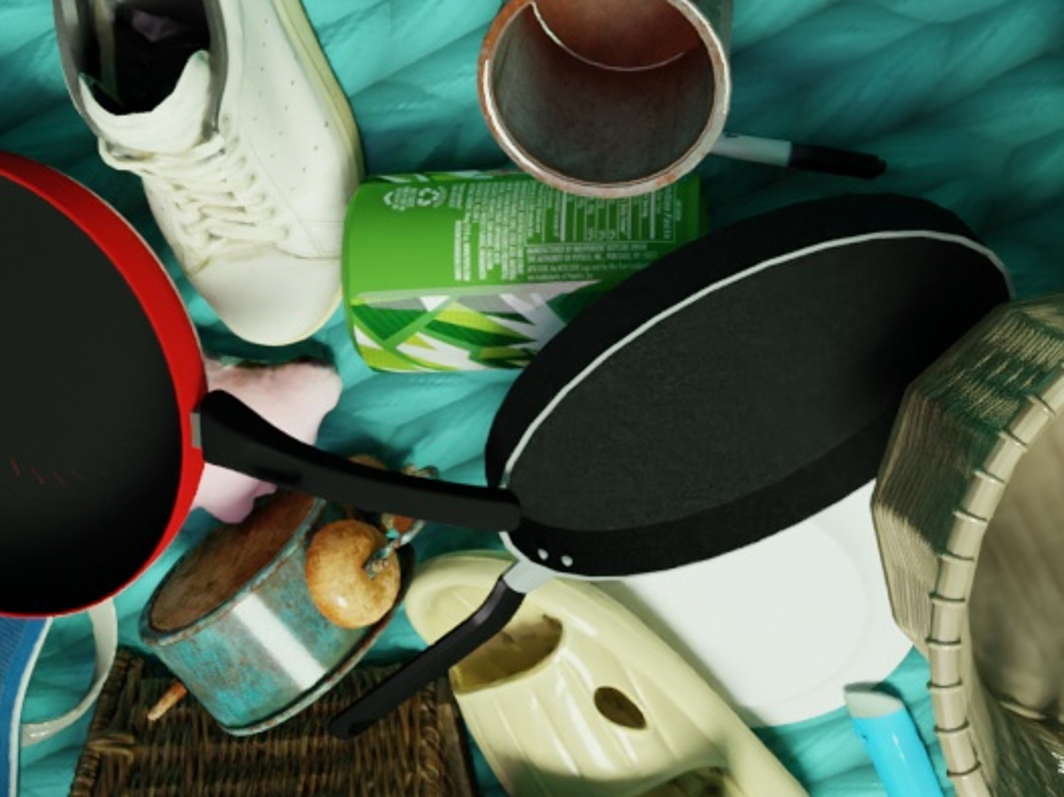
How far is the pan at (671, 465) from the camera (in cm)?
76.8
